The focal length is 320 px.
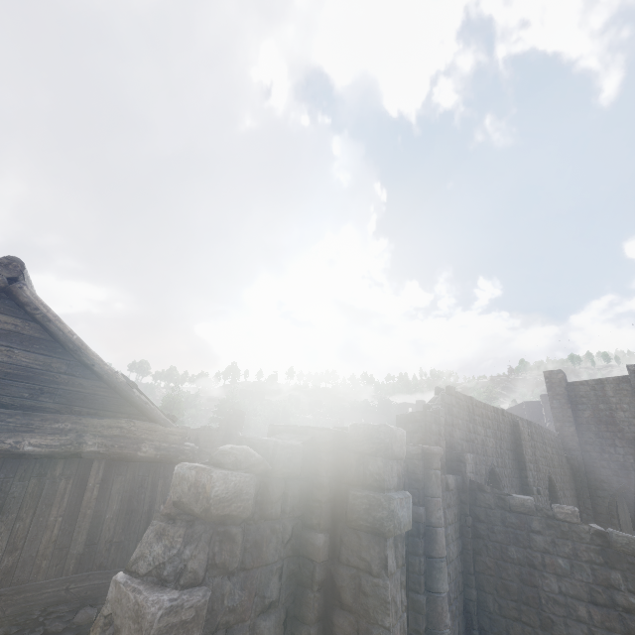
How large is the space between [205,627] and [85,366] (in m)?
6.06

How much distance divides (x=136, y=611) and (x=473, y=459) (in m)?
14.0

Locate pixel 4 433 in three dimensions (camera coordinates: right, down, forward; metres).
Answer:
(-5.95, 2.20, 6.04)

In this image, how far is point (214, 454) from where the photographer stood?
13.0 ft

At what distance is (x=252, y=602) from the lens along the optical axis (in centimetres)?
360

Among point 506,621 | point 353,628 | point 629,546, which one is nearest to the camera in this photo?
point 353,628

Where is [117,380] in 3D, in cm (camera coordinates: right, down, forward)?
(-468, 148, 743)

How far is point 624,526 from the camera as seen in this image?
20.7m

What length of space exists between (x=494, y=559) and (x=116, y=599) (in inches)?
465

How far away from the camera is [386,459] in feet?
15.3

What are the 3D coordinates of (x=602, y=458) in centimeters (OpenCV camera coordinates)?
(1975, 979, 2198)

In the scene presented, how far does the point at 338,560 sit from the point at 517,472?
16.3 m

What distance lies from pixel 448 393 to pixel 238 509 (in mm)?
11855

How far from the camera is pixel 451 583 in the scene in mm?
9312

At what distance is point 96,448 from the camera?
679 cm

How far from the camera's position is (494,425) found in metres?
15.6

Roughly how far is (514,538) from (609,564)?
7.50 ft

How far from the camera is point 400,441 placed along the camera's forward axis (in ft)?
16.4

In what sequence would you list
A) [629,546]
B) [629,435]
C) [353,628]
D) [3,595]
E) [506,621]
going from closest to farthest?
[353,628] → [3,595] → [629,546] → [506,621] → [629,435]

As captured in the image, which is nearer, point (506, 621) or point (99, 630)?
point (99, 630)

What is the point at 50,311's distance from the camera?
6770mm

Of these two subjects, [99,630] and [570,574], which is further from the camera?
[570,574]

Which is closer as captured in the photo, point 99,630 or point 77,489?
point 99,630
